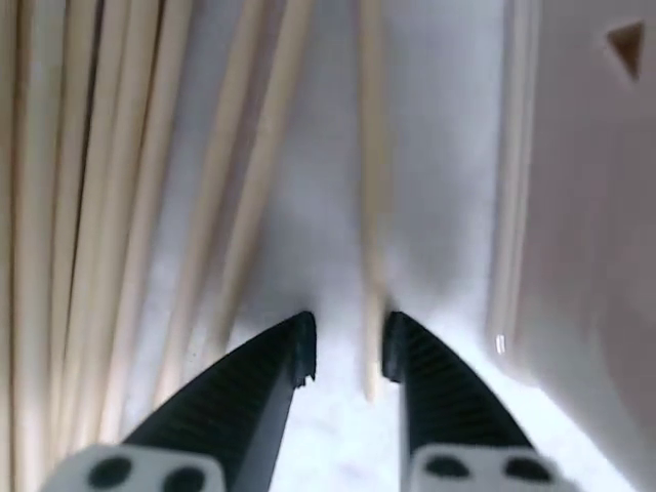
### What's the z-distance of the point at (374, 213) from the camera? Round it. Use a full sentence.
The depth of the point at (374, 213) is 13 cm.

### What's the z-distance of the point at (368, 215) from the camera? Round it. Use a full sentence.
The depth of the point at (368, 215) is 13 cm.

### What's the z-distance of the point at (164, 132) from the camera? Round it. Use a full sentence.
The depth of the point at (164, 132) is 12 cm.

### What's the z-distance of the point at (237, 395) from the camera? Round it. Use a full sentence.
The depth of the point at (237, 395) is 10 cm.

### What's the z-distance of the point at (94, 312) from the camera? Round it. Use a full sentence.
The depth of the point at (94, 312) is 14 cm.

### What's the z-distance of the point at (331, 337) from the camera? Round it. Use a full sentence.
The depth of the point at (331, 337) is 14 cm.

